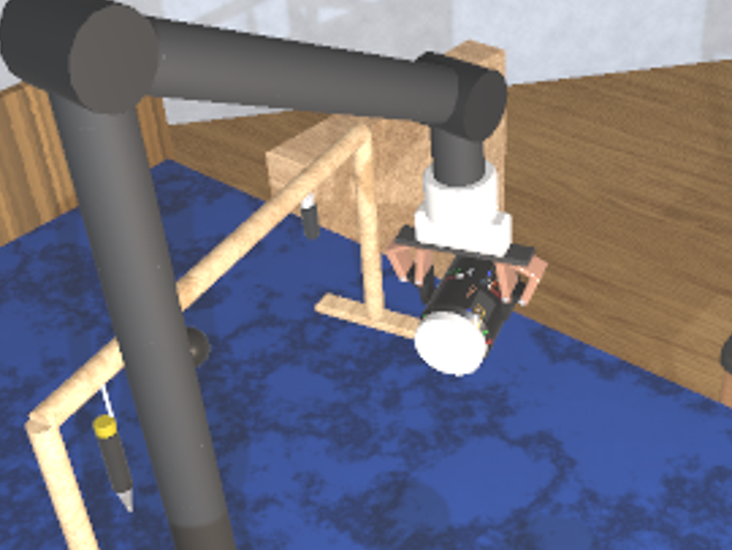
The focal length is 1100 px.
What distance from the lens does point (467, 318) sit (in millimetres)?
946

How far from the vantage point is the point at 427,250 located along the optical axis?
3.157ft

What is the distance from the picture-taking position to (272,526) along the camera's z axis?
111.7 cm

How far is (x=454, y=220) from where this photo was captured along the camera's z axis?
89.6 centimetres

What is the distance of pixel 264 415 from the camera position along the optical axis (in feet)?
4.12

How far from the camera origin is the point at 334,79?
71.4cm

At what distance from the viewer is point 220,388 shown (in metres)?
1.30

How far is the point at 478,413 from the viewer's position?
4.052ft
